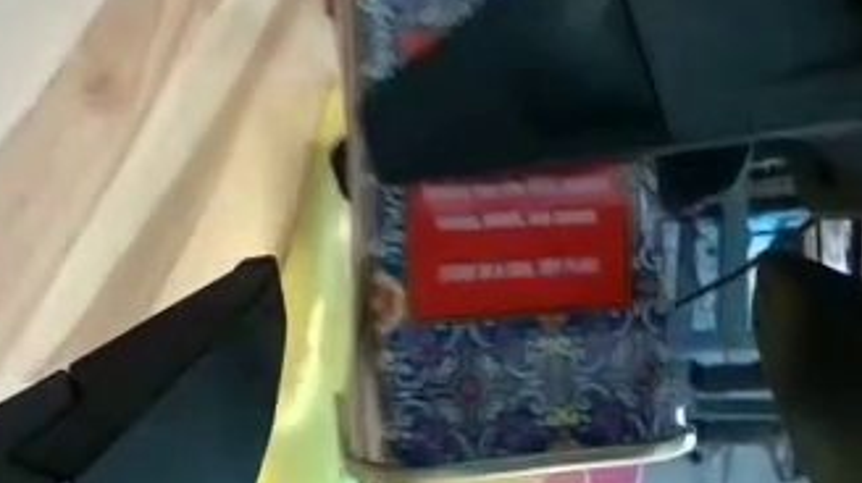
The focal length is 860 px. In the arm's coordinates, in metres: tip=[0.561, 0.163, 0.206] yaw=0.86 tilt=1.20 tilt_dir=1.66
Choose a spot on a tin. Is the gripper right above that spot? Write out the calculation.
Tin: pixel (505, 203)
Spot straight below the gripper: (543, 302)
Error right in the picture ≈ -0.008 m
Error up in the picture ≈ 0.011 m
Picture right, in the arm's axes = (cos(yaw), sin(yaw)) = (cos(0.86), sin(0.86)) = (0.652, 0.758)
Picture up, in the arm's axes = (-sin(yaw), cos(yaw)) = (-0.758, 0.652)
Move = error right × picture right + error up × picture up = -0.008 × (0.652, 0.758) + 0.011 × (-0.758, 0.652) = (-0.014, 0.001) m
Target = tip + move = (0.561, 0.163) + (-0.014, 0.001) = (0.547, 0.164) m
Distance to move = √((-0.014)² + 0.001²) = 0.014 m
Lined up (within 0.02 m)? 0.014 < 0.02, so yes
